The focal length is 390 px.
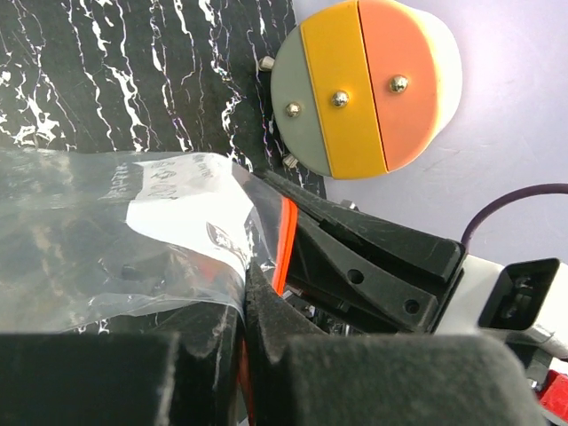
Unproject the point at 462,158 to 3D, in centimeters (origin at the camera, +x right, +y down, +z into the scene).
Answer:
(28.8, -8.9, 65.1)

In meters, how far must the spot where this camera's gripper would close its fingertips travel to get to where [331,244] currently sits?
0.082

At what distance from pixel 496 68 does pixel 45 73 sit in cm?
60.1

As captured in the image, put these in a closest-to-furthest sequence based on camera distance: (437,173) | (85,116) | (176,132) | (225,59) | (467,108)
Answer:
1. (85,116)
2. (176,132)
3. (225,59)
4. (467,108)
5. (437,173)

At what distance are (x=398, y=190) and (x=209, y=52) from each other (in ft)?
1.350

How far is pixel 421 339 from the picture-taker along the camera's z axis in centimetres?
3.5

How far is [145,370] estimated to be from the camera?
3.2cm

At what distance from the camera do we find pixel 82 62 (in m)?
0.359

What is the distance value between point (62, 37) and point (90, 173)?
0.133 meters

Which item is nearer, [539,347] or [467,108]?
[539,347]

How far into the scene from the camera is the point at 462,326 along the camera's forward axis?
0.217 metres

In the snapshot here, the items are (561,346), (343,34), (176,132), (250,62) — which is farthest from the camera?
(250,62)

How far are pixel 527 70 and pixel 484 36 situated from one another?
79 millimetres

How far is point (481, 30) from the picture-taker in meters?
0.595

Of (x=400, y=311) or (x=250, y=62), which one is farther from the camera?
(x=250, y=62)

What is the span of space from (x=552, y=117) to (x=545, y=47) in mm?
97

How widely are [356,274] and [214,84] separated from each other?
383 millimetres

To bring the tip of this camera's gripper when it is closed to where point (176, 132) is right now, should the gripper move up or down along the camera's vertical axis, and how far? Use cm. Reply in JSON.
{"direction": "up", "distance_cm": 11.7}

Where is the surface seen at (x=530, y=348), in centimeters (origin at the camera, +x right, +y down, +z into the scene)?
(11.5, 6.4, 18.9)

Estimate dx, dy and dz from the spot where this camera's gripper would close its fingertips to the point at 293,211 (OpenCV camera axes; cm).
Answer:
(2.1, -2.1, 6.2)

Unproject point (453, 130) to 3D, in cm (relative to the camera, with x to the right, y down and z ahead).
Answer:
(27.1, -13.4, 64.7)

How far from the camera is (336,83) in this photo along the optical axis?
1.698ft

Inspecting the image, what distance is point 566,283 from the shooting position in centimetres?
19.0

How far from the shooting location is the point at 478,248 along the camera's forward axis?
26.48 inches

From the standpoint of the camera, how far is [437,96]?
0.476m

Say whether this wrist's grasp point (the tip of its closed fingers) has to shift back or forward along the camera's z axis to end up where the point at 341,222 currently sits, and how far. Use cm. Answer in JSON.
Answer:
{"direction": "forward", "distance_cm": 7.6}

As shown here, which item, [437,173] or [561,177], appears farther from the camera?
[437,173]
